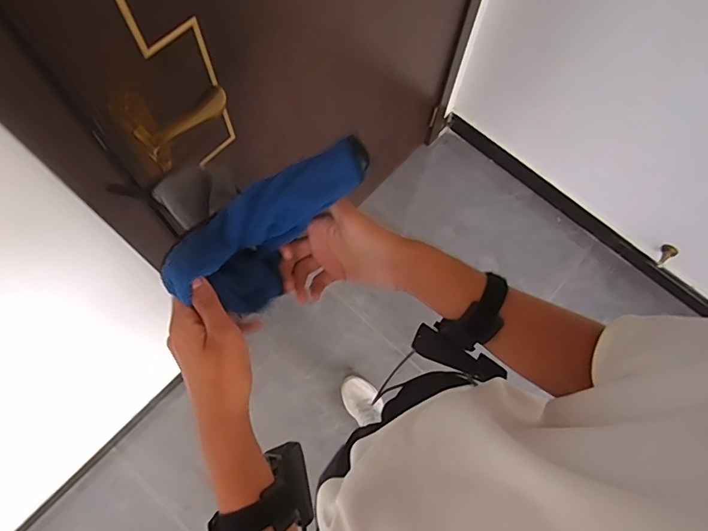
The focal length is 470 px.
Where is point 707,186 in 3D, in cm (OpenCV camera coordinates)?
(95.0, -21.4, 127.8)

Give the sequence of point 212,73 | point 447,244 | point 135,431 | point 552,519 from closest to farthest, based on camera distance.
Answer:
point 552,519 → point 212,73 → point 135,431 → point 447,244

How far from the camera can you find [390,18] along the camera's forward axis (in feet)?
4.340

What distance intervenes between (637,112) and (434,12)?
60.9cm

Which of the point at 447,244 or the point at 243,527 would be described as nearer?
the point at 243,527

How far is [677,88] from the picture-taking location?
1.044 m

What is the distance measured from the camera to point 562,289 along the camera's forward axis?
1.811 m

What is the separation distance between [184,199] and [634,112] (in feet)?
3.913

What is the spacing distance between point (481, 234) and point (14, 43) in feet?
5.325

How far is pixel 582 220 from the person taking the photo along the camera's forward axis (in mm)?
1833

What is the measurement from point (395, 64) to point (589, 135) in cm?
63.7

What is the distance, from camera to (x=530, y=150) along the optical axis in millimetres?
1798

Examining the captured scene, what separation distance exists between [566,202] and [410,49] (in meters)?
0.868

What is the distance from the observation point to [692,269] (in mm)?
1598

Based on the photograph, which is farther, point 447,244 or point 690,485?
point 447,244

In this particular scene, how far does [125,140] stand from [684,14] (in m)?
0.935

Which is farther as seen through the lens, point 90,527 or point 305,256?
point 90,527

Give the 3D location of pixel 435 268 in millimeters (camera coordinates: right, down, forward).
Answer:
(77, 3, 449)

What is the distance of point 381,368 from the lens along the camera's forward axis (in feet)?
5.602

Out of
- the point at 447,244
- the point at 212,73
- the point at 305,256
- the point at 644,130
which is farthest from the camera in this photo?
the point at 447,244

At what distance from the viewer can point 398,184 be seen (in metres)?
1.828

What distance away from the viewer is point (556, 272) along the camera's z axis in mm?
1826

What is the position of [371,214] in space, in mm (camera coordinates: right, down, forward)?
(64, -185, 1714)
